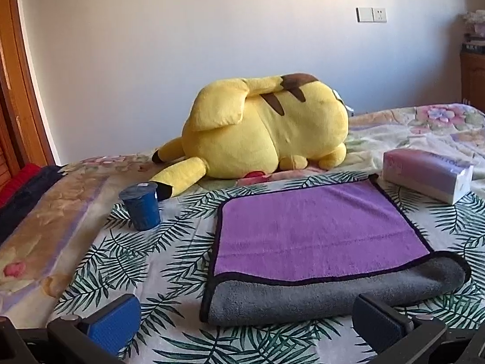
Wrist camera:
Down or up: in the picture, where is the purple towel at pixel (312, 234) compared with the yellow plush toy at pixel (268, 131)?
Down.
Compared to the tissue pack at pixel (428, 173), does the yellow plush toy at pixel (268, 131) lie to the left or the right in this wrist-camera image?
Left.
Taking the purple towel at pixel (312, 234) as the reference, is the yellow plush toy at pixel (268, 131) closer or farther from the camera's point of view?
Farther.
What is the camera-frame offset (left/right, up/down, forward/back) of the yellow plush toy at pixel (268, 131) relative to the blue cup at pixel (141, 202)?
Right by 21.6 cm, up by 16.4 cm, forward by 18.7 cm.
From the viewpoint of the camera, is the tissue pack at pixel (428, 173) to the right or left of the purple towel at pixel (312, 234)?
Right.
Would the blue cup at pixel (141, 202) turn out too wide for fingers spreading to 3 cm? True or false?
True.
